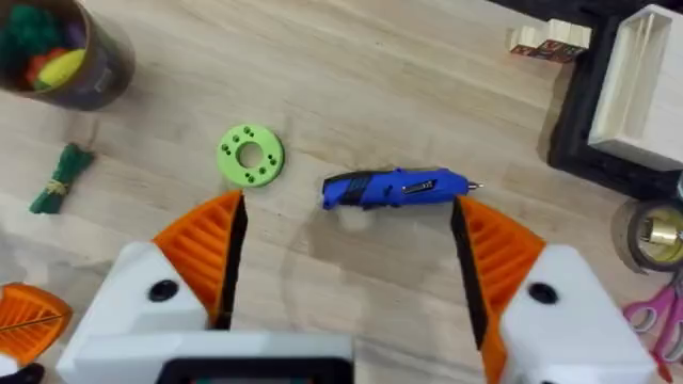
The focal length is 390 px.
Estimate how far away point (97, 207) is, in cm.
53.8
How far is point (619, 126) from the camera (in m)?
0.48
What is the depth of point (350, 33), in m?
0.58
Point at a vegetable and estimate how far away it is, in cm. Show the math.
Location: (63, 177)
Edge pixels: (44, 212), (82, 148)
Span in pixels = sqrt((82 - 44)^2 + (212 - 148)^2) = 74 px
True span ≈ 9.6 cm
Distance = focal length * true span / span in pixels = 390 * 9.6 / 74 = 50.6 cm
